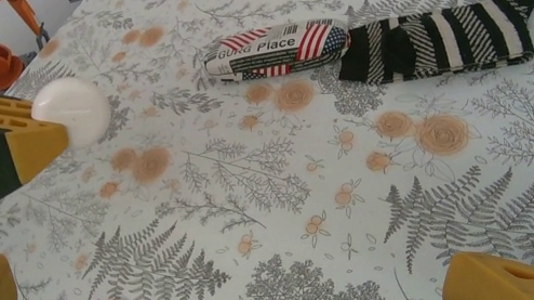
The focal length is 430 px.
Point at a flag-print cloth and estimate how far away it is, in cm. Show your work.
Pixel: (282, 50)
Opposite edges: (204, 63), (349, 37)
Span in pixels = √((349 - 204)² + (63 - 37)²) = 147 px
Real span ≈ 16.0 cm
Depth = focal length × real span / span in pixels = 430 × 16.0 / 147 = 46.8 cm
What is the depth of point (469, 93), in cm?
36.9
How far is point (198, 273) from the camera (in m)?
0.376
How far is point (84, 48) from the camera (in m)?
0.670
